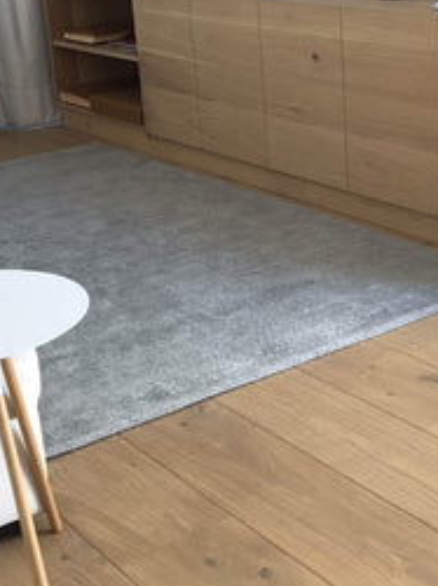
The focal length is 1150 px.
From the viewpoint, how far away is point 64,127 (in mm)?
4831

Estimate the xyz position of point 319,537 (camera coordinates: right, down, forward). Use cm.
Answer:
(16, 38, 183)

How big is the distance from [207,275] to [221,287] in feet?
0.33

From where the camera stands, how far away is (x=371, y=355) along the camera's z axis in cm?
244

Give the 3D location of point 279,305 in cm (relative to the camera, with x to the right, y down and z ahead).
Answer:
(15, 3, 274)

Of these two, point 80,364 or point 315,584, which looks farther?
point 80,364

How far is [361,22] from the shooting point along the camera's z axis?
305cm

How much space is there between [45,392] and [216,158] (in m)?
1.69

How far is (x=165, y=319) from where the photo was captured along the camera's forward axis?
270 centimetres

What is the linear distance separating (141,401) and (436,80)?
1168mm

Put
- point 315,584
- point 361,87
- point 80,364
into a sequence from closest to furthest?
point 315,584 → point 80,364 → point 361,87

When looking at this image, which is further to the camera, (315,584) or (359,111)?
(359,111)

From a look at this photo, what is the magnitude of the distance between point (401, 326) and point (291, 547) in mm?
876

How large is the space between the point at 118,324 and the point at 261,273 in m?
0.45

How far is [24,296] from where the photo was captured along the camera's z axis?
1.70 metres

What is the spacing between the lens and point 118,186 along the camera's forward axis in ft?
12.7

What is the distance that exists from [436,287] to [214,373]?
0.67 m

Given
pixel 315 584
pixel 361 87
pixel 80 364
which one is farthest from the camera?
pixel 361 87

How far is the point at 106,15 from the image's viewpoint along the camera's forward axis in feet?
15.8

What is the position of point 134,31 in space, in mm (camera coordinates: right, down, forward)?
(-320, -991, 4302)

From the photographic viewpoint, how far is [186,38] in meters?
3.84

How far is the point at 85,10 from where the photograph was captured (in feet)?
15.6
